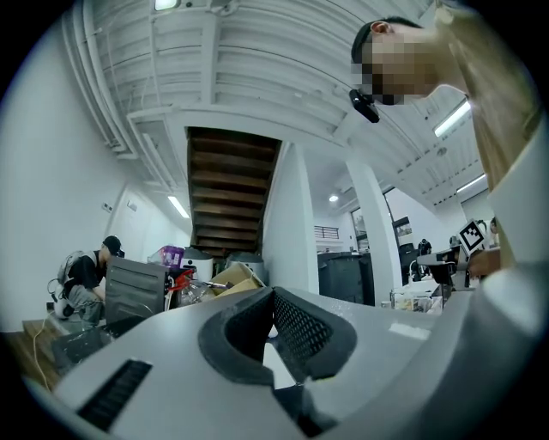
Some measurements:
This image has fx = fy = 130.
Question: Of the two, point (223, 120) and point (320, 235), which is closest to the camera?
a) point (320, 235)
b) point (223, 120)
Answer: b

Question: Do you think point (285, 185) or point (384, 193) is closer to the camera?
a) point (285, 185)
b) point (384, 193)
Answer: a

Question: Need depth of point (178, 225) from the camera.
a) 20.80 m
b) 11.63 m
c) 3.63 m
d) 6.50 m
Answer: c

Question: Can you estimate how far point (320, 235) is from point (285, 185)?
a) 3.58 m
b) 5.76 m
Answer: b

Question: Determine the distance from point (223, 120) to point (382, 250).
a) 2.28 m
b) 1.38 m
Answer: a

